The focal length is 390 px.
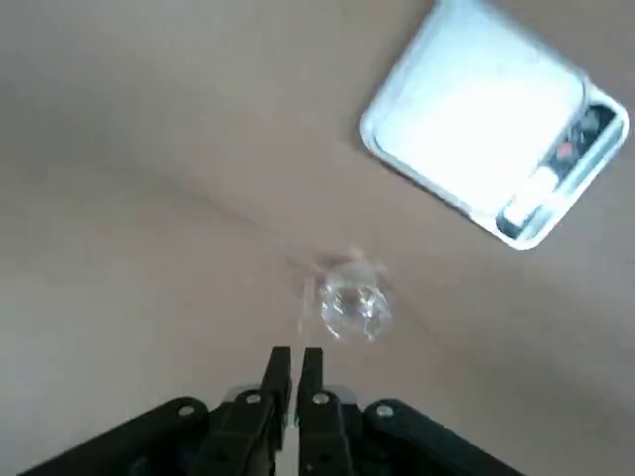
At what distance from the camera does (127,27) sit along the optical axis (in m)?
0.347

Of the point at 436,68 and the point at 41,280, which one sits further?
the point at 41,280

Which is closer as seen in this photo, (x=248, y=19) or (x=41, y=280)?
(x=248, y=19)

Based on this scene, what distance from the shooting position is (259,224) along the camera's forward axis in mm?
393

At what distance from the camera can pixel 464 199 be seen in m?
0.344

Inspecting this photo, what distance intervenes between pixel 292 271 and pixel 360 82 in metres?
0.196

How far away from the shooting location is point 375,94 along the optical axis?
355 mm

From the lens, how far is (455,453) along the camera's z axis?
0.086 meters

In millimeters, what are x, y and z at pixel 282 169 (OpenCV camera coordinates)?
(-36, -73, 377)

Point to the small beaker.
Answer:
[351, 303]

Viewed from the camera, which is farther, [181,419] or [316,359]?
[316,359]

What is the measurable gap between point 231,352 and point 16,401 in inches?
11.00

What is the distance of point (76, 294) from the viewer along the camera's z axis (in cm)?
42.2

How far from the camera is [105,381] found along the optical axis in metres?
0.452

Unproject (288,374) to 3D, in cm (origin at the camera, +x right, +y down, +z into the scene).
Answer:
(-1.1, 4.6, 13.6)

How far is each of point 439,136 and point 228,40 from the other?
0.681 ft

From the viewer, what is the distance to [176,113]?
0.366m

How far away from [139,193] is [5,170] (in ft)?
0.454
